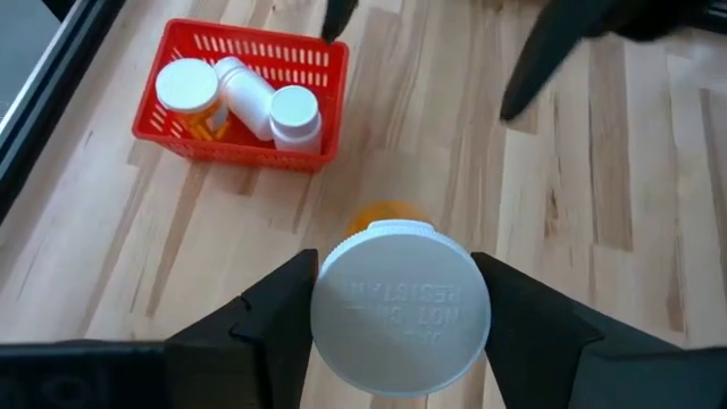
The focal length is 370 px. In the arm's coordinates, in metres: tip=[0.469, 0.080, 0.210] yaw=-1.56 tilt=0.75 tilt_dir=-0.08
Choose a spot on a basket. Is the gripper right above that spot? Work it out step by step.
Basket: pixel (237, 148)
Going straight down, the gripper lands at: (399, 271)
Error right in the image ≈ -0.100 m
Error up in the image ≈ 0.131 m
Image right, in the arm's axes = (cos(yaw), sin(yaw)) = (cos(-1.56), sin(-1.56)) = (0.011, -1.000)
Image up, in the arm's axes = (-sin(yaw), cos(yaw)) = (1.000, 0.011)
Move = error right × image right + error up × image up = -0.100 × (0.011, -1.000) + 0.131 × (1.000, 0.011) = (0.130, 0.101) m
New position = tip + move = (0.469, 0.080) + (0.130, 0.101) = (0.599, 0.181) m
Distance to move = √(0.130² + 0.101²) = 0.165 m
Lined up (within 0.02 m)? 0.165 ≥ 0.02, so no
